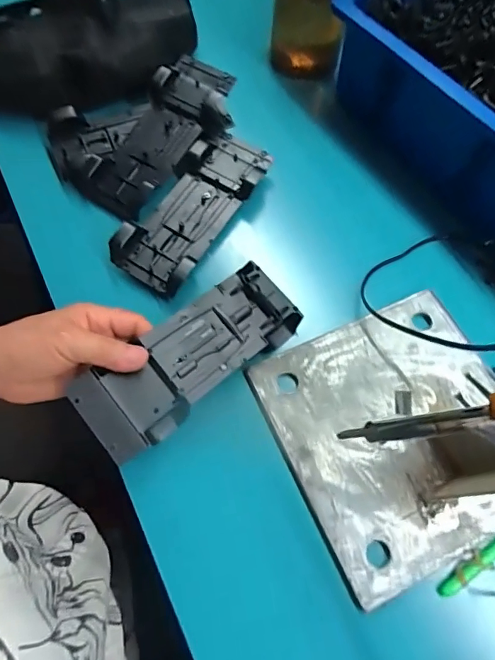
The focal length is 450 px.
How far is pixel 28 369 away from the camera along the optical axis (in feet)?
1.08

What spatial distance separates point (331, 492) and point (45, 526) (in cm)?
26.3

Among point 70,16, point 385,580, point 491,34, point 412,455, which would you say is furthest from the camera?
point 70,16

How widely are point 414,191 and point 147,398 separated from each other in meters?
0.38

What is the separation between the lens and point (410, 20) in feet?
1.45

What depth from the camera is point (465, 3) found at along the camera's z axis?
17.37 inches

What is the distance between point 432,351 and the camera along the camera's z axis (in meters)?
0.42

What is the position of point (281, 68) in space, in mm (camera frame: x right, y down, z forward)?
(46, -352, 589)

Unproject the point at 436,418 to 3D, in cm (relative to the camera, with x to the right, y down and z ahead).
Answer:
(9.6, 4.5, 23.4)

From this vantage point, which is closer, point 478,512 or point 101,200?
point 478,512

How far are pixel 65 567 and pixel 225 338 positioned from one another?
0.22 metres

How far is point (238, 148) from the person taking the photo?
476 millimetres

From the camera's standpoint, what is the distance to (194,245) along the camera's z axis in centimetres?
43.5

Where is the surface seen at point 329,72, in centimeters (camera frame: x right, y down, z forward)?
(10.2, -32.0, 54.7)

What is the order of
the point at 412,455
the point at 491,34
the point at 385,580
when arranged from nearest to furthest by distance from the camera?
the point at 385,580 → the point at 412,455 → the point at 491,34

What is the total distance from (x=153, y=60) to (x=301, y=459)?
1.421ft

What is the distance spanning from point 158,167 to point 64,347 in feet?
0.76

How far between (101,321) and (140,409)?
0.08m

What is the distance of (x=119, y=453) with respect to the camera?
1.106ft

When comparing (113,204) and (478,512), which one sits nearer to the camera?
(478,512)

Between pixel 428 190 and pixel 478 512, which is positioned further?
pixel 428 190

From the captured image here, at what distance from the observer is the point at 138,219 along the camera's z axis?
0.44m

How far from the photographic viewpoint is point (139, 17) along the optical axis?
0.52m
